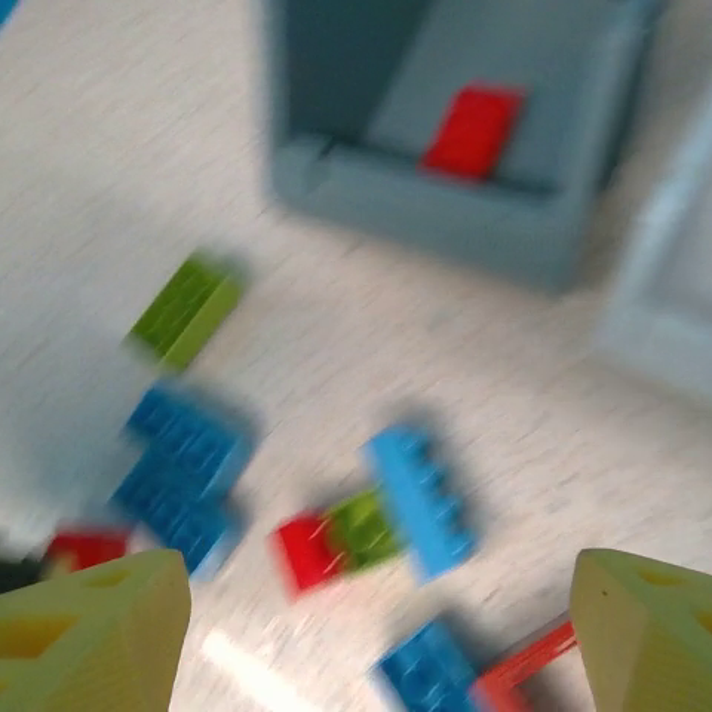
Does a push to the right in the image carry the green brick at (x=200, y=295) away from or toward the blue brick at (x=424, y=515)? toward
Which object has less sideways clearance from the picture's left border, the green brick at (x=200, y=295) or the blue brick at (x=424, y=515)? the green brick
